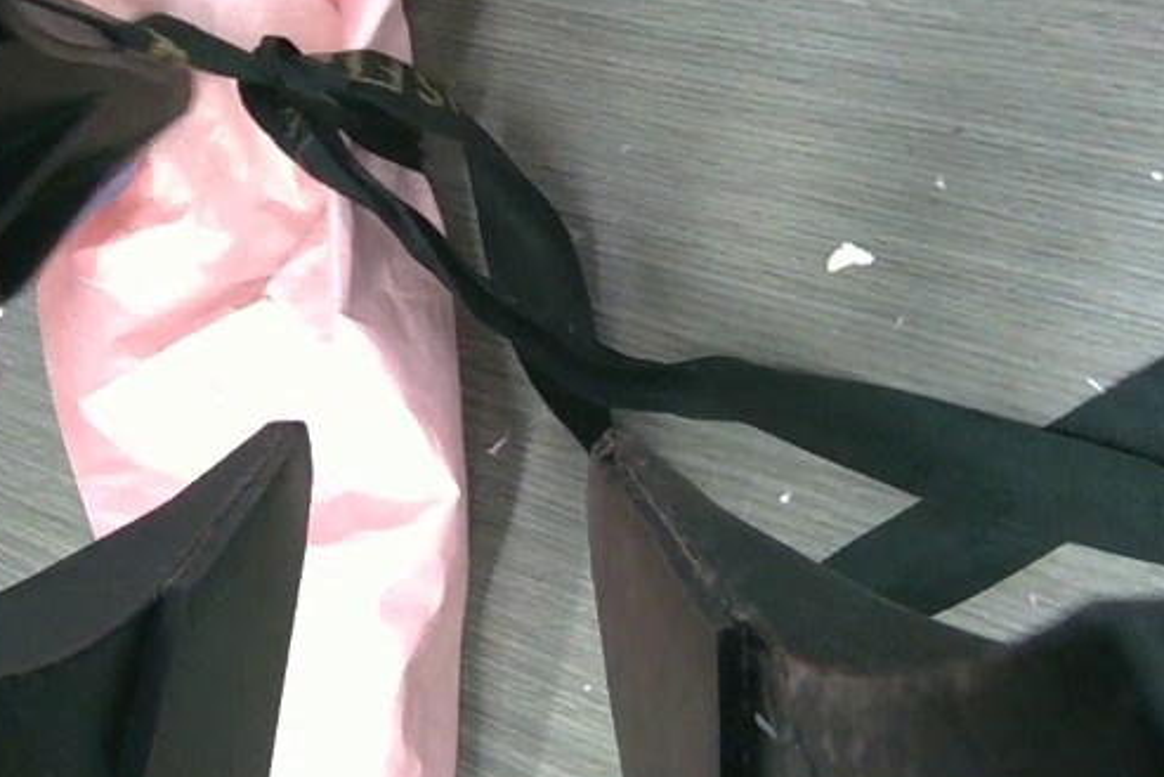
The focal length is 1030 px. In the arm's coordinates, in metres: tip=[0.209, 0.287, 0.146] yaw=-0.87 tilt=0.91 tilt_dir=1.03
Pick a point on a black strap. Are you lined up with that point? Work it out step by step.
Black strap: pixel (1054, 485)
Going straight down, the gripper lands at: (640, 383)
Offset right in the image ≈ 0.097 m
Offset up in the image ≈ -0.022 m
Image right, in the arm's axes = (cos(yaw), sin(yaw)) = (cos(-0.87), sin(-0.87)) = (0.645, -0.764)
Image up, in the arm's axes = (-sin(yaw), cos(yaw)) = (0.764, 0.645)
Move = offset right × image right + offset up × image up = 0.097 × (0.645, -0.764) + (-0.022) × (0.764, 0.645) = (0.046, -0.088) m
New position = tip + move = (0.209, 0.287) + (0.046, -0.088) = (0.255, 0.199) m
Distance to move = √(0.046² + (-0.088)²) = 0.099 m
Lined up (within 0.02 m)? 0.099 ≥ 0.02, so no
